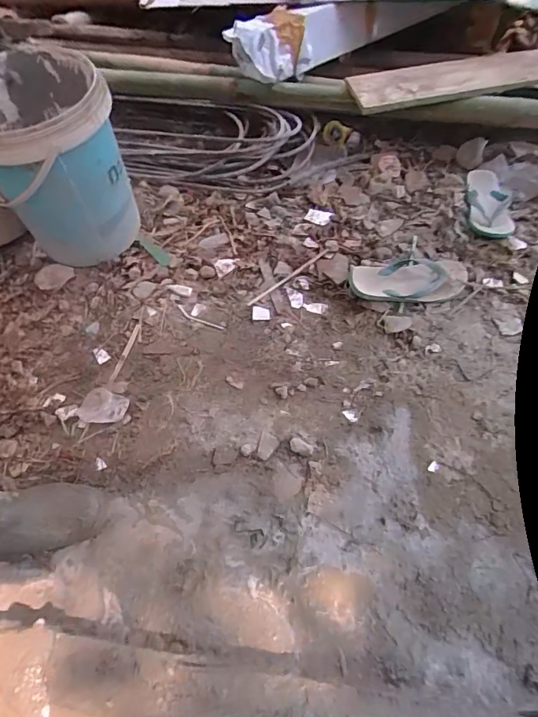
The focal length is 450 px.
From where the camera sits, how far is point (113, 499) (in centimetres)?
78.1

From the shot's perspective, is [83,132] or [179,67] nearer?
[83,132]

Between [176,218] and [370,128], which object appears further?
[370,128]

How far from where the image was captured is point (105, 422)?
86.3cm

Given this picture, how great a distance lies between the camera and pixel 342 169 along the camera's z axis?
50.79 inches

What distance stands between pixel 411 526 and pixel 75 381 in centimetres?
70.1

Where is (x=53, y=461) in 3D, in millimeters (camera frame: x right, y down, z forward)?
(-394, 188, 821)

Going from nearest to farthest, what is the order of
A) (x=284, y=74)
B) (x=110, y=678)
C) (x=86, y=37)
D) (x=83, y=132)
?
(x=110, y=678), (x=83, y=132), (x=284, y=74), (x=86, y=37)

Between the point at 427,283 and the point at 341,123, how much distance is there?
661 millimetres

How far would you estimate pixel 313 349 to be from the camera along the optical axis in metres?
0.968

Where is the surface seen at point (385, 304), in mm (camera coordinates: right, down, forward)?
(265, -122, 1016)

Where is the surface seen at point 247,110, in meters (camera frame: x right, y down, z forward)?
(-0.064, -0.730, 1.318)

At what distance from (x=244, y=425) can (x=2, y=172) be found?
0.676 metres

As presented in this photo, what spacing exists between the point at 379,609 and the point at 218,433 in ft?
1.296

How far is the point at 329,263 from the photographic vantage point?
1089mm

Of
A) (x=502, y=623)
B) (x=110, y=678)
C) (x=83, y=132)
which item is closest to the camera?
(x=110, y=678)

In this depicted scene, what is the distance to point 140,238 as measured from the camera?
115.9 cm

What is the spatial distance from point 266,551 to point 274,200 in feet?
2.948

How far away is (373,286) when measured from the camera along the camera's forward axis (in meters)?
1.024

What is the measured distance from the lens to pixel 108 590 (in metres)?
0.682

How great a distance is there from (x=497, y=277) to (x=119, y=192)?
0.909m

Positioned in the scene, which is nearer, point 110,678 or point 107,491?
point 110,678

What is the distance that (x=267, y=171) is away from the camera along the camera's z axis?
1284mm
